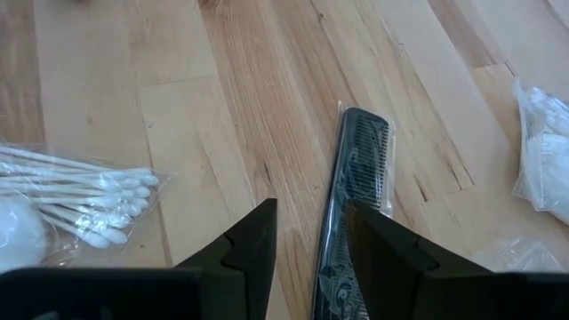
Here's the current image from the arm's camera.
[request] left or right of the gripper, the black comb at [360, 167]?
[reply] Pretty sure it's right.
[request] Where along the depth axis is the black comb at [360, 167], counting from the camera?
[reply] Estimated at 6.3 inches.
